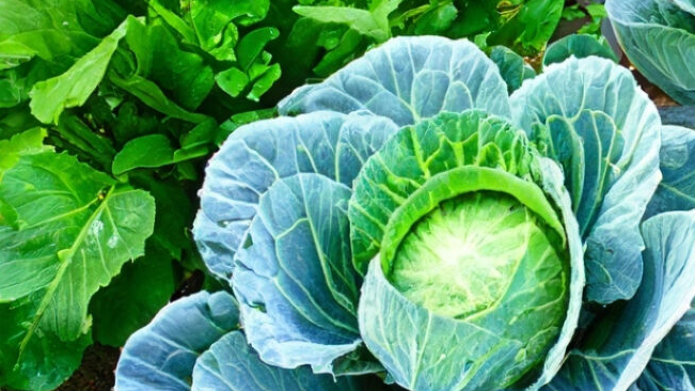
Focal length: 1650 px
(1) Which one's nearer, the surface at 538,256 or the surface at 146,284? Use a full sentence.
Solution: Measured from the camera, the closer of the surface at 538,256 and the surface at 146,284 is the surface at 538,256.
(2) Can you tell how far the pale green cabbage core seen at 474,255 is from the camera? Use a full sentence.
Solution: As far as I can tell, the pale green cabbage core seen at 474,255 is 1.25 m from the camera.
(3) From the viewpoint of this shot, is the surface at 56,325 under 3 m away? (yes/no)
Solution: Yes.
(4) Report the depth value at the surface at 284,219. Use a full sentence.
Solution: As far as I can tell, the surface at 284,219 is 1.28 m from the camera.
